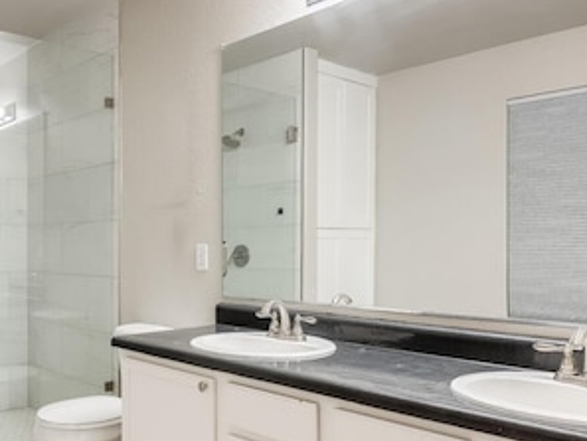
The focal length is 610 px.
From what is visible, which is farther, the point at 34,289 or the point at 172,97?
the point at 34,289

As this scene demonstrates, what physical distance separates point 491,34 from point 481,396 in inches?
41.3

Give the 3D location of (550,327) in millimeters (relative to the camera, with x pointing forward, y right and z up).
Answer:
(1776, 650, -286)

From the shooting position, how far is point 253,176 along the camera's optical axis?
8.06 ft

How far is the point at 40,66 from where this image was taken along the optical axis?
3.38 metres

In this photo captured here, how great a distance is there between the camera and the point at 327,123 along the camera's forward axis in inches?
87.5

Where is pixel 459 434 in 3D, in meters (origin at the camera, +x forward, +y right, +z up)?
(1.34, 0.33, -0.44)

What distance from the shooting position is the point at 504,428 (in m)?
1.26

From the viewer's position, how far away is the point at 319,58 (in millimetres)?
2272

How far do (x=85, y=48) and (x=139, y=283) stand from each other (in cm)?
134

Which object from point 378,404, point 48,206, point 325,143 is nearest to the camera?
point 378,404

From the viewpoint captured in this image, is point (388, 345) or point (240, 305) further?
point (240, 305)

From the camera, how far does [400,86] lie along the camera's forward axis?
2089 mm

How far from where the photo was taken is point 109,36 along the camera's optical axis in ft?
10.1

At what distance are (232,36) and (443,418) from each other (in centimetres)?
175

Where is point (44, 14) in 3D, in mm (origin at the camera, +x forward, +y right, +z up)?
(3142, -1346, 1119)

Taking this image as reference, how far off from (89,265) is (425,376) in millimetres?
2103

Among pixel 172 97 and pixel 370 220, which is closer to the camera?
pixel 370 220

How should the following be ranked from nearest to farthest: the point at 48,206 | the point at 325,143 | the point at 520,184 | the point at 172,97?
1. the point at 520,184
2. the point at 325,143
3. the point at 172,97
4. the point at 48,206

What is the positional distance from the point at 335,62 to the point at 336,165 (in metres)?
0.36

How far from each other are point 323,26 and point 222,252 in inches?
37.5

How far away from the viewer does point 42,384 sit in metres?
3.34

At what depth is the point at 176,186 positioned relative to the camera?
8.96ft
